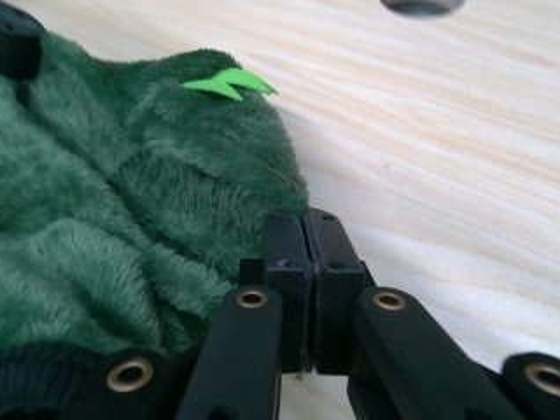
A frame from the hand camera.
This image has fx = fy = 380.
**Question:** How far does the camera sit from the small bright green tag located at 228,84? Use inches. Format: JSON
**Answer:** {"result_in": 5.1}

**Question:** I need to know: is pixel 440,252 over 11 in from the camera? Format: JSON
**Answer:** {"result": false}

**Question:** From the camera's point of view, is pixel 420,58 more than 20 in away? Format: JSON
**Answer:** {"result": false}

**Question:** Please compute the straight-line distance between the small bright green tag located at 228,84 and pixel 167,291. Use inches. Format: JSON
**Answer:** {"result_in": 2.8}

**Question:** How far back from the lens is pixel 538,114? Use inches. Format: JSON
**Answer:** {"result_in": 7.0}

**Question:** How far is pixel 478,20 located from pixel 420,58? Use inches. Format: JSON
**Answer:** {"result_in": 1.8}

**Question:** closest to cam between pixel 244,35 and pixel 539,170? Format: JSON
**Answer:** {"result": "pixel 539,170"}

